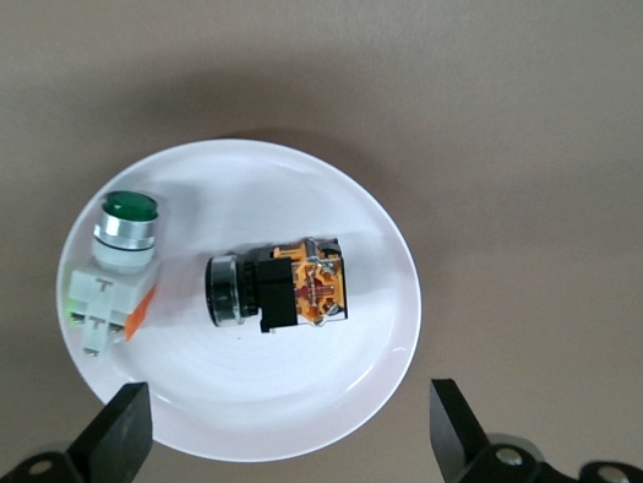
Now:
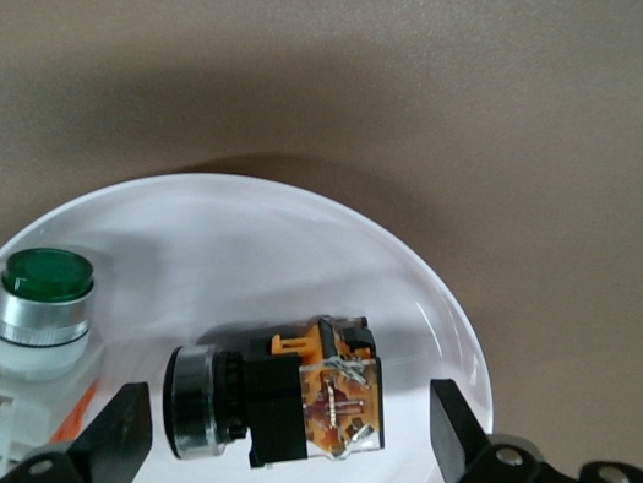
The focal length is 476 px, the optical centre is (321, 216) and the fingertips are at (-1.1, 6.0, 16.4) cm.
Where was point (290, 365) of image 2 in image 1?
[285, 263]
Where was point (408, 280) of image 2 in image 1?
[365, 212]
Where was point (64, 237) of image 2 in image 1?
[137, 184]
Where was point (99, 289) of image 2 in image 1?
[160, 218]
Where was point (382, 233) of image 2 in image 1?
[346, 179]
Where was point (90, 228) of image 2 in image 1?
[153, 178]
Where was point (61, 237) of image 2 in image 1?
[136, 184]
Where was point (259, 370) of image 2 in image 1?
[265, 267]
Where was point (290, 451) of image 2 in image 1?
[286, 320]
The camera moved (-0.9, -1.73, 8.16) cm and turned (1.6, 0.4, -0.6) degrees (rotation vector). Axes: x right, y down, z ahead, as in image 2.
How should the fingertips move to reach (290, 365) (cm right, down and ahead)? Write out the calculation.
Match in image 1: (285, 263)
Lens distortion: small
Corrected for the turn = (285, 263) rotated by (-1.6, -0.4, 0.6) degrees = (281, 276)
Parallax in y = 276 − 365 = -89 px
Pixels from centre = 276 − 216 = 60 px
Depth = (focal length × move down − pixels from centre × move ahead) / parallax = (476 × (-1.73) − 60 × 8.16) / (-89) = (-823.48 − 489.6) / (-89) = -1313.08 / (-89) = 14.8 cm
Right of the camera = (x − centre x) × depth / focal length = (290 − 321) × 14.8 / 476 = -1.0 cm
Down from the camera = (y − centre y) × depth / focal length = (365 − 216) × 14.8 / 476 = 4.6 cm
Offset = (right, down, depth) − fingertips = (-1.0, 4.6, 14.8) − (-1.1, 6.0, 16.4) = (0.1, -1.4, -1.6) cm
Between the fingers? maybe
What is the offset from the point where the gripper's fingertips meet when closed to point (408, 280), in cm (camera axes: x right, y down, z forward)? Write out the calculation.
Match in image 1: (365, 212)
Lens distortion: small
Corrected for the turn = (365, 212) rotated by (-1.6, -0.4, 0.6) degrees = (362, 226)
Parallax in y = 226 − 280 = -54 px
Pixels from centre = 226 − 216 = 10 px
Depth = (focal length × move down − pixels from centre × move ahead) / parallax = (476 × (-1.73) − 10 × 8.16) / (-54) = (-823.48 − 81.6) / (-54) = -905.08 / (-54) = 16.8 cm
Right of the camera = (x − centre x) × depth / focal length = (408 − 321) × 16.8 / 476 = 3.1 cm
Down from the camera = (y − centre y) × depth / focal length = (280 − 216) × 16.8 / 476 = 2.3 cm
Offset = (right, down, depth) − fingertips = (3.1, 2.3, 16.8) − (-1.1, 6.0, 16.4) = (4.2, -3.7, 0.4) cm
Between the fingers? no
